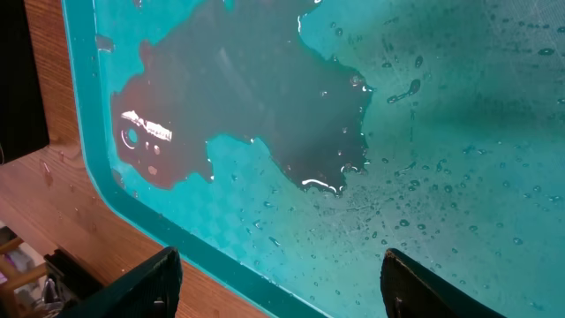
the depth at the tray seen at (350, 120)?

About 6 in

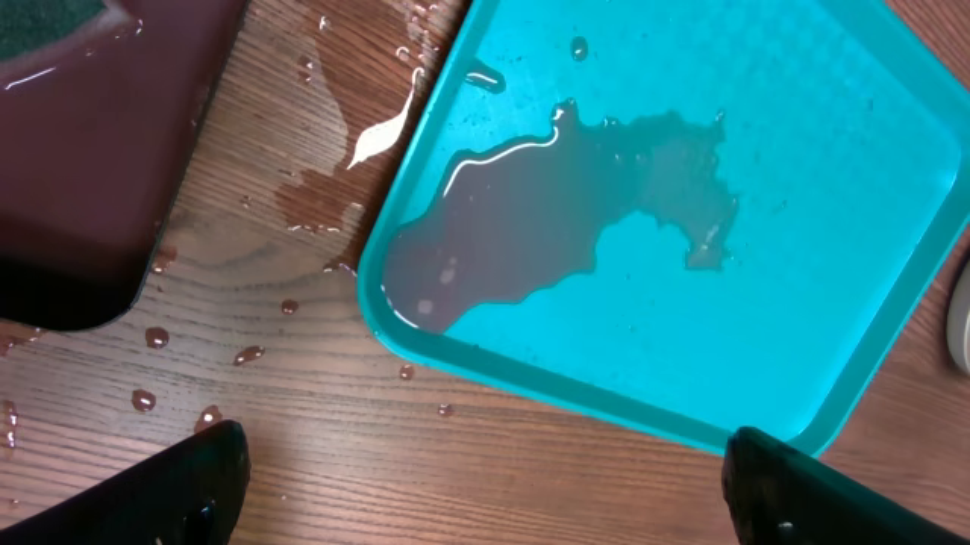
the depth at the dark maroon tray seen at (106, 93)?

About 8 in

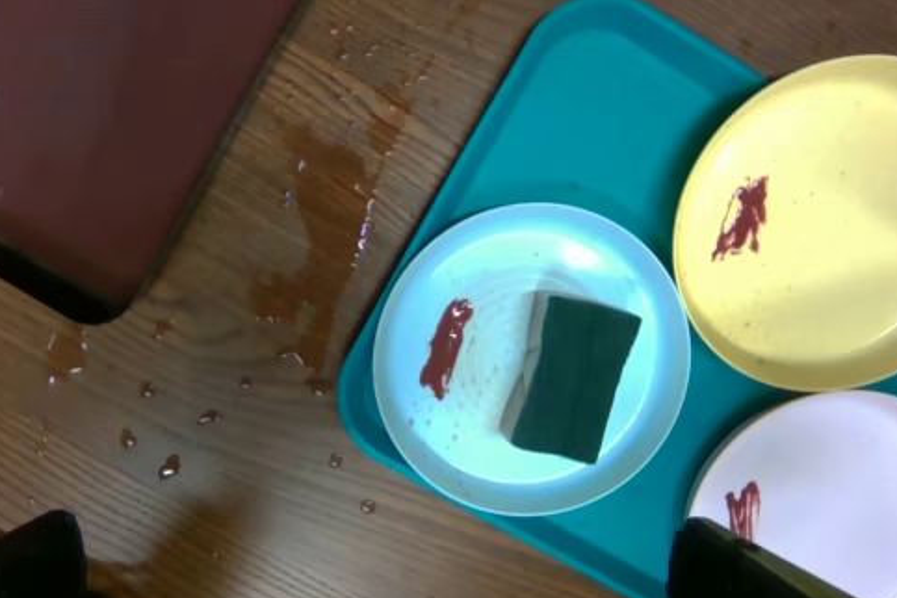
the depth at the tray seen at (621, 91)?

About 14 in

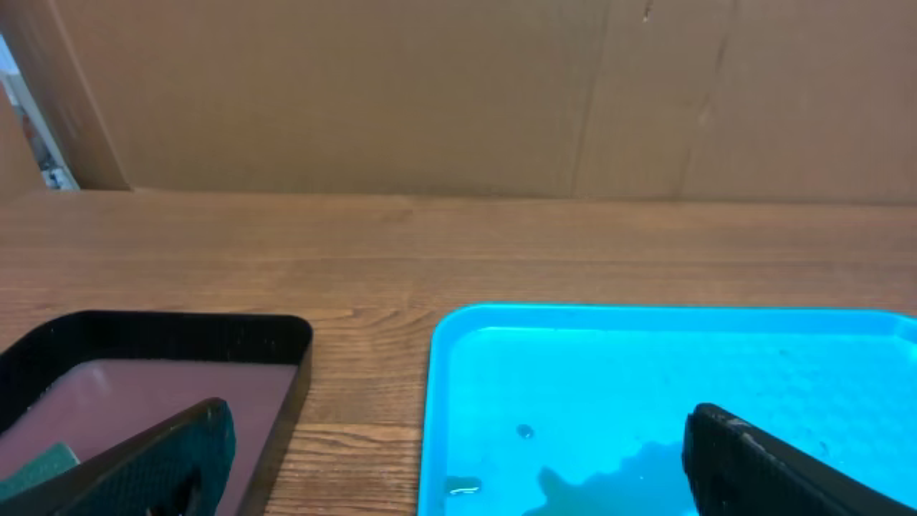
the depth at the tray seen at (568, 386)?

About 13 in

